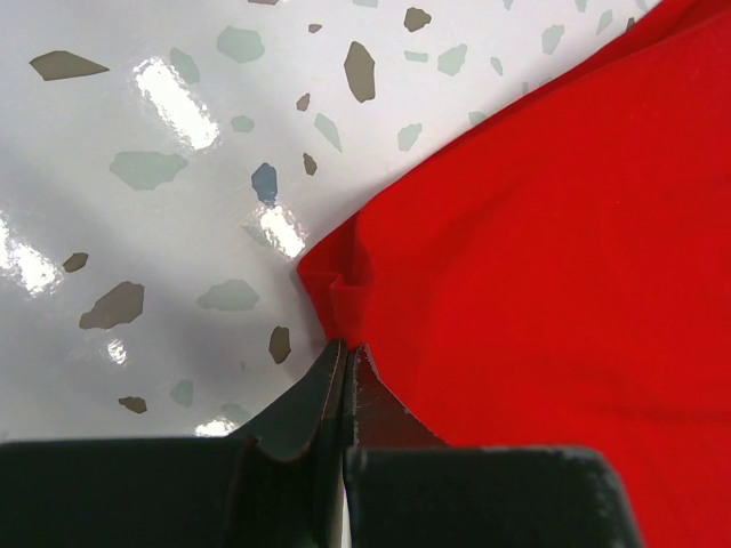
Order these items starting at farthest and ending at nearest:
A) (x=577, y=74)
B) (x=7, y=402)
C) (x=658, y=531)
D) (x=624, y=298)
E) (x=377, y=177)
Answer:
(x=658, y=531)
(x=624, y=298)
(x=577, y=74)
(x=377, y=177)
(x=7, y=402)

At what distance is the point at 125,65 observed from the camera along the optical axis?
13.3 cm

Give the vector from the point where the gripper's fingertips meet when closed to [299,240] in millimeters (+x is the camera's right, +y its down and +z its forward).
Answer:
(-18, -38, 14)

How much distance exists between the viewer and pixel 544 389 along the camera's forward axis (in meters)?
0.221

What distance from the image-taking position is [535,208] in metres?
0.206

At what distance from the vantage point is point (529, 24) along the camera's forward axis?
0.194m

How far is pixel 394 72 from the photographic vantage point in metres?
0.170

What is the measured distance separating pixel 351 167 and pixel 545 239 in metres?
0.102

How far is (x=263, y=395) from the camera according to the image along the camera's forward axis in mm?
164

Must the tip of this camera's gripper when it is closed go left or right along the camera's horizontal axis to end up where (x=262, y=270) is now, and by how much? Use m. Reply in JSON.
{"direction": "left", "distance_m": 0.031}

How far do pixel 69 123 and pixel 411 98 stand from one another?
117mm

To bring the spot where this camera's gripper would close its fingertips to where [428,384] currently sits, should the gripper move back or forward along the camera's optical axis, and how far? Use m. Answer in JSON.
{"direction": "forward", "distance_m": 0.046}

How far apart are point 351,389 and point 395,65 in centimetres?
12.9

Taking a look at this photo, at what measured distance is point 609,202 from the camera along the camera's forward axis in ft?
0.733

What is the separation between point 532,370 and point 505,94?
12.9 centimetres

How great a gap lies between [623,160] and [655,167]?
0.078ft

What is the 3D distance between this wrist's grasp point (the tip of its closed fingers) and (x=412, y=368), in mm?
51

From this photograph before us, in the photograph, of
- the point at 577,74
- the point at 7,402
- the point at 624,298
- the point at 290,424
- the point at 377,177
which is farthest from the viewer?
the point at 624,298

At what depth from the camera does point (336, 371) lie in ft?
0.367

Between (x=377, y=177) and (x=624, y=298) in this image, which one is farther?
(x=624, y=298)

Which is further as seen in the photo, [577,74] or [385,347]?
[577,74]

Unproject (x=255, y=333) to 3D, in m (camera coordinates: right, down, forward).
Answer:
(-0.042, 0.020, 0.160)

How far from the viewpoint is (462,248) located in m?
0.192

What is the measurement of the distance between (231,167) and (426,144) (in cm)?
7.8

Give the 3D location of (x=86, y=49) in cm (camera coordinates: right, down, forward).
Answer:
(-8.4, -6.7, 12.9)

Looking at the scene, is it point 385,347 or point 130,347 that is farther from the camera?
point 385,347

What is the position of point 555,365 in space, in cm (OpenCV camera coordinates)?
(9.1, 4.4, 22.1)
